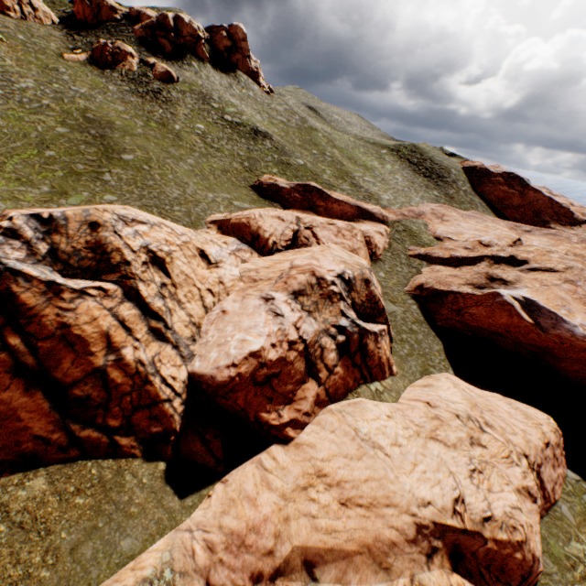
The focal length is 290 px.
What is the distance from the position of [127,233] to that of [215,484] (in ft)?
45.1

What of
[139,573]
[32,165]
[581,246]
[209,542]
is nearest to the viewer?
[139,573]

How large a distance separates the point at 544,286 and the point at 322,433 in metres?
25.4

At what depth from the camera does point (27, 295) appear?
487 inches

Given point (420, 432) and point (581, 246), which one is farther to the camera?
point (581, 246)

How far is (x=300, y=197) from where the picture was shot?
35812 mm

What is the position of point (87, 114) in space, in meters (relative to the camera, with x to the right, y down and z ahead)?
(-23.00, -19.92, 32.78)

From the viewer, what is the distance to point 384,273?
32.0 meters

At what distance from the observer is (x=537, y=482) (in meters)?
17.1

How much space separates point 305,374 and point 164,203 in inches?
814

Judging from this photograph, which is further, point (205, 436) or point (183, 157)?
point (183, 157)

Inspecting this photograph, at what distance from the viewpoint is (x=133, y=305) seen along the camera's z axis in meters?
14.8

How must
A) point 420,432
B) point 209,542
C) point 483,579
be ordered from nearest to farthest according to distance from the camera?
point 209,542
point 483,579
point 420,432

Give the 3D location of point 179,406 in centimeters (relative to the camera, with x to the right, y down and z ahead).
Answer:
(-563, 563, 1458)

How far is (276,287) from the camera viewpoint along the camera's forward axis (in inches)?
786

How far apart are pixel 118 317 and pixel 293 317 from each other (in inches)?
358

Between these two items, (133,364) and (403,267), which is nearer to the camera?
(133,364)

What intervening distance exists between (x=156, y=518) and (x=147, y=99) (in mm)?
47617

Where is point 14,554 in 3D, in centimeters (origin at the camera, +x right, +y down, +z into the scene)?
(-1009, 946, 1060)

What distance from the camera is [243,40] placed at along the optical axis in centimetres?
5466

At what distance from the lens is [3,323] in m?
12.1

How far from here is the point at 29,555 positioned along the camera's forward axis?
420 inches

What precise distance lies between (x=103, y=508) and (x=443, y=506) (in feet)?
49.6
